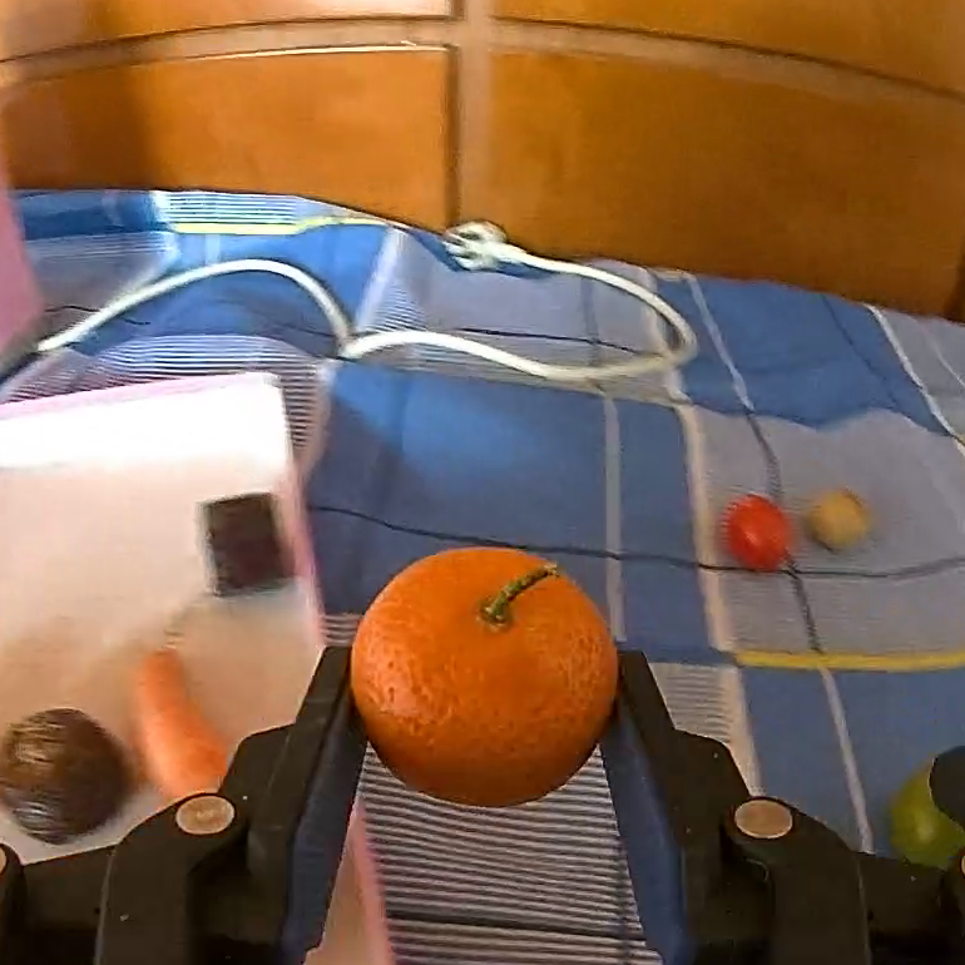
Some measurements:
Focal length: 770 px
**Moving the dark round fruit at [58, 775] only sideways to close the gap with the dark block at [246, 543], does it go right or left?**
right

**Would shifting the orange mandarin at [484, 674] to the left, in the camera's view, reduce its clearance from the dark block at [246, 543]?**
yes

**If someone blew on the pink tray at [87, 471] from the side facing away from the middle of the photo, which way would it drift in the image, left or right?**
right

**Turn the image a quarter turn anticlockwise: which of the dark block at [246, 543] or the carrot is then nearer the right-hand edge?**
the carrot

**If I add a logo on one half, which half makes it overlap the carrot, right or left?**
left

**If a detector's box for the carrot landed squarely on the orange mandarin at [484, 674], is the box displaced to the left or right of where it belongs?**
right

